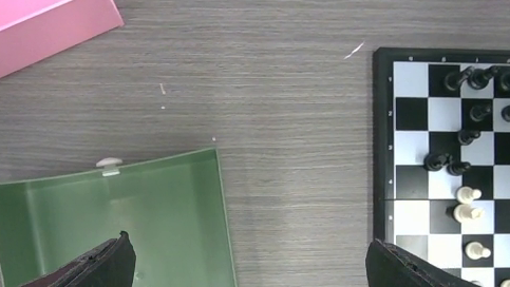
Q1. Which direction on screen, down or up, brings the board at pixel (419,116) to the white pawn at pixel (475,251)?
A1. down

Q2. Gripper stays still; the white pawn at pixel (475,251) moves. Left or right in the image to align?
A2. left

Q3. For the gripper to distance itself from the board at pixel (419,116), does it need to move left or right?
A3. left

